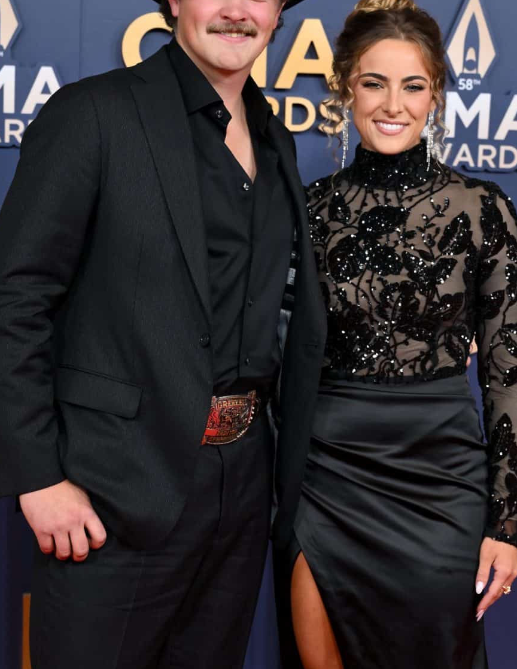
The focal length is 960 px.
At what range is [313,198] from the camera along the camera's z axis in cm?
191

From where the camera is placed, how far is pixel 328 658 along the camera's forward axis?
185 centimetres

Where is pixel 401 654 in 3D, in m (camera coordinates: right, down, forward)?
(0.27, 0.59, 1.79)

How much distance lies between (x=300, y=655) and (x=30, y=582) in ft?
3.05

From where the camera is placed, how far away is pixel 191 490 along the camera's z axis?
1.60 m

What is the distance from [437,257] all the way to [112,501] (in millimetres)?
733

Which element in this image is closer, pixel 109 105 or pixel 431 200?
pixel 109 105

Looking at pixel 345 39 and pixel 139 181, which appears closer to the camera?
pixel 139 181

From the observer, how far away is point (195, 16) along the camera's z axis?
5.31 feet

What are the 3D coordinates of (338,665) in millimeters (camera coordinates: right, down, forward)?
(155, 636, 1861)

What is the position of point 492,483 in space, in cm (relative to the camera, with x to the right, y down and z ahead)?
(44, 28, 180)

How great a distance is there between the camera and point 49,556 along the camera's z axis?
5.26 feet

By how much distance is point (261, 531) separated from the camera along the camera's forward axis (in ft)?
5.81

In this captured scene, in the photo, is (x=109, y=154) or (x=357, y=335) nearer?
(x=109, y=154)

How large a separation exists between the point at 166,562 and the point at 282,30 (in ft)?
4.58

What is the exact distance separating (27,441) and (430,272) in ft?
2.56

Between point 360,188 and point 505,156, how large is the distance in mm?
775

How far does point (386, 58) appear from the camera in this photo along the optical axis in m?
1.79

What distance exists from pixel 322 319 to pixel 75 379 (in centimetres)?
47

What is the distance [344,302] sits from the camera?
1780 millimetres

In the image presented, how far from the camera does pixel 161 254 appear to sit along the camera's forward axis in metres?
1.52
